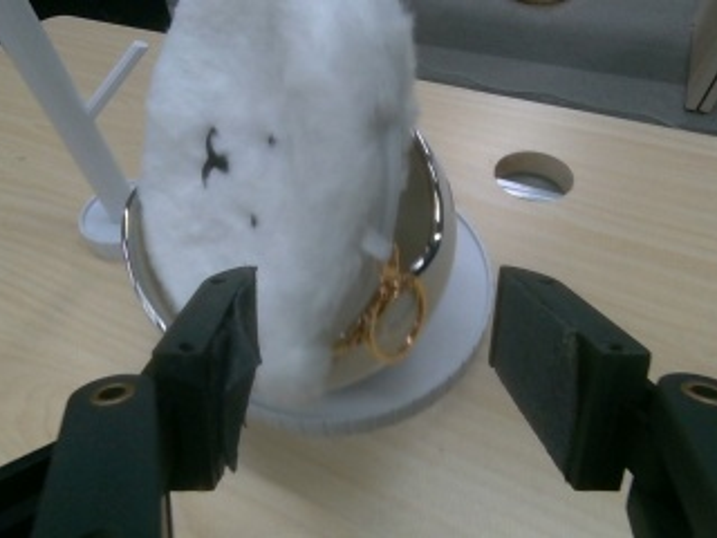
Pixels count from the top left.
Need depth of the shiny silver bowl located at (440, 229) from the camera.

Around 6.8 in.

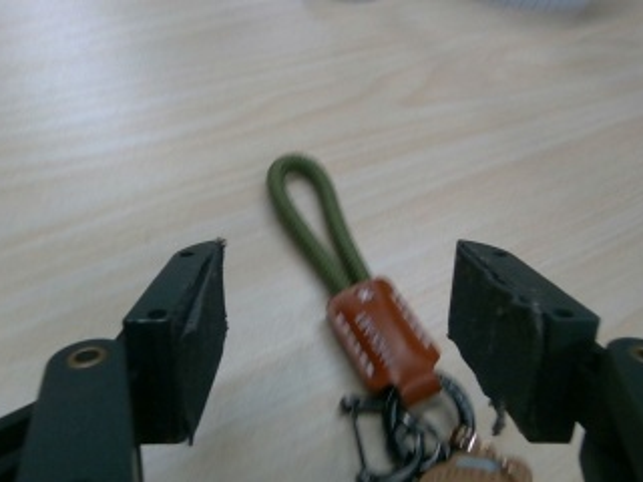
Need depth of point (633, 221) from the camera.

Around 7.9 in.

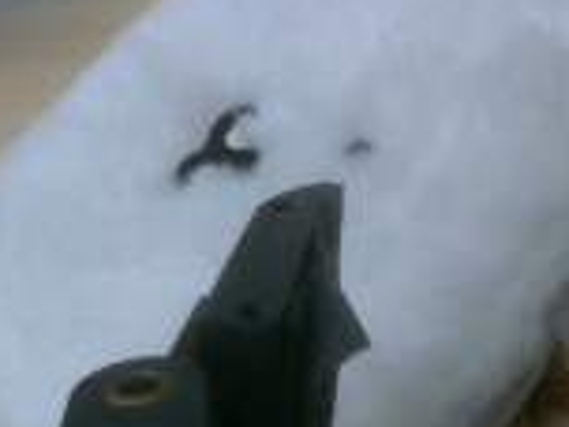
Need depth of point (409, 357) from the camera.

Around 4.0 in.

